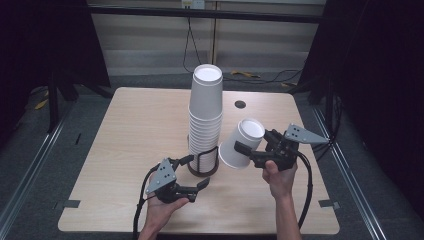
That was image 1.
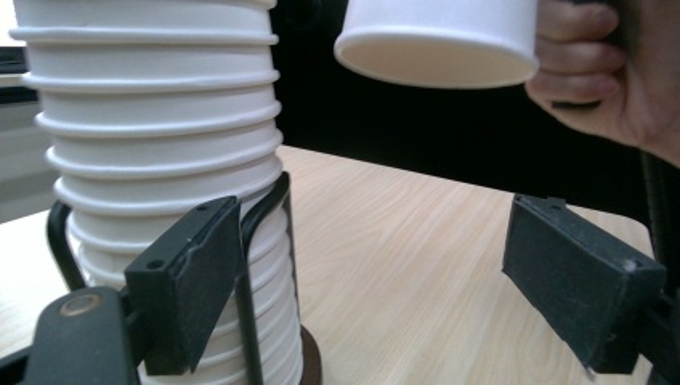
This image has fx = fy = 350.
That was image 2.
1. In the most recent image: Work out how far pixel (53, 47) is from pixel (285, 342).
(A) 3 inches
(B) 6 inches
(B) 6 inches
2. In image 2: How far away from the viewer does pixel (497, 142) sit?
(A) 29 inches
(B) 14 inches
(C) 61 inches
(A) 29 inches
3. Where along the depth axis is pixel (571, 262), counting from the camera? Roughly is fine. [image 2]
3 inches.
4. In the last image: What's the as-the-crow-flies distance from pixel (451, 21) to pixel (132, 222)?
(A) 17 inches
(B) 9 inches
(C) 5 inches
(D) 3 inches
(C) 5 inches
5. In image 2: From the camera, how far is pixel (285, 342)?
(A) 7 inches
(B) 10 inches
(A) 7 inches
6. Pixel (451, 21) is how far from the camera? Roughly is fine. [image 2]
5 inches.
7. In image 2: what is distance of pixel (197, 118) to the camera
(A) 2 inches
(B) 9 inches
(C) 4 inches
(C) 4 inches
